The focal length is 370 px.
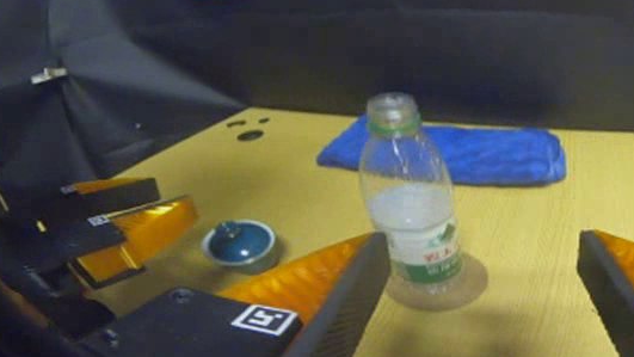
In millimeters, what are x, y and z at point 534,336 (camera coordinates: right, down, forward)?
(153, 156, 228)

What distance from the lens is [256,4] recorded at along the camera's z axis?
1.993ft

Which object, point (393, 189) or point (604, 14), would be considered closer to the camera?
point (393, 189)

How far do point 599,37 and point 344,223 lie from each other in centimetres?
44.7

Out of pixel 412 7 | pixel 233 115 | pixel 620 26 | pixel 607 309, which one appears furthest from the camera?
pixel 233 115

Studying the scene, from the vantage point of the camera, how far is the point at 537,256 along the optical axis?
0.989 ft

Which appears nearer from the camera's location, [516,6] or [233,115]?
[516,6]

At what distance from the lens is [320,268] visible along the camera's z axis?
0.131 metres

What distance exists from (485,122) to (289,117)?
16.36 inches

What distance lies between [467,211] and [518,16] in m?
0.308

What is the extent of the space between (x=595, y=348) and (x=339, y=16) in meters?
0.604

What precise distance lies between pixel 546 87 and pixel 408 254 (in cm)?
39.3

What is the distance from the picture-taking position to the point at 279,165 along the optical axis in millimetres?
621

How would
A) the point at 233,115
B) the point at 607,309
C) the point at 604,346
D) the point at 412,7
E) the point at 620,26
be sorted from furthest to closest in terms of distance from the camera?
the point at 233,115 > the point at 412,7 > the point at 620,26 > the point at 604,346 > the point at 607,309

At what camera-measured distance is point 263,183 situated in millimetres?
581

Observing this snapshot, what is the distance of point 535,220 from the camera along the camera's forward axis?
34.6 centimetres

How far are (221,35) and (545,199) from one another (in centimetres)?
69.2

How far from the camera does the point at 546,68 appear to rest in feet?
1.369

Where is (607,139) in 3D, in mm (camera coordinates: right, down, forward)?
(437, -58, 419)

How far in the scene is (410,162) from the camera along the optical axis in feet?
0.716

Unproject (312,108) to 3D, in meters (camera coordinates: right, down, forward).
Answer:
(-0.013, -0.160, 0.739)

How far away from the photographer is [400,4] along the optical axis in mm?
466

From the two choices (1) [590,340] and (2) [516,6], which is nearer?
(1) [590,340]
